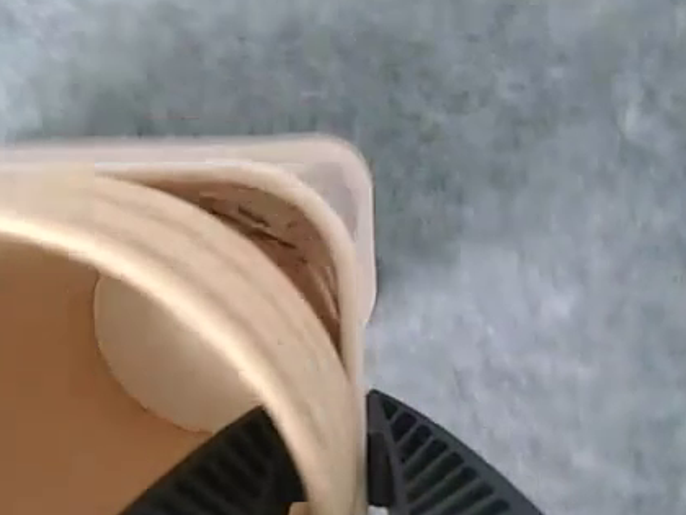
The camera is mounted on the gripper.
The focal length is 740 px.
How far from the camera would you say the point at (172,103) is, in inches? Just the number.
10.6
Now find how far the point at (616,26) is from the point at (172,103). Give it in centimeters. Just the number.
15.7
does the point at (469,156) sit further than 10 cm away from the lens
Yep
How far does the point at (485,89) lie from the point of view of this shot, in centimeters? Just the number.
26.0
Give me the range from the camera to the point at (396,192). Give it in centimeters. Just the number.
26.4
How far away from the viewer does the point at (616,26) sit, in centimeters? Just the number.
25.6
